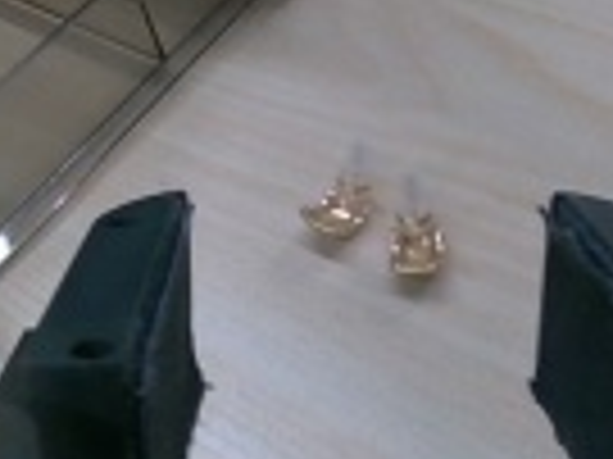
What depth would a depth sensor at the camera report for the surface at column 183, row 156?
The z-distance from the camera to the surface at column 183, row 156 is 0.204 meters.

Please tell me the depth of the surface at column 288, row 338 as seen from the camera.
The distance from the camera to the surface at column 288, row 338 is 0.174 meters.

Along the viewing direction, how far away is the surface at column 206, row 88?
The depth of the surface at column 206, row 88 is 0.215 meters.

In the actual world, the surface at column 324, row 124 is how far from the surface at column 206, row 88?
The real-world distance between the surface at column 324, row 124 and the surface at column 206, row 88 is approximately 0.030 meters.

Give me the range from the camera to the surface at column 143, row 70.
The surface at column 143, row 70 is at a depth of 0.217 meters.

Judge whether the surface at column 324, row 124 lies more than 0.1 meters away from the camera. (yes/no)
Yes

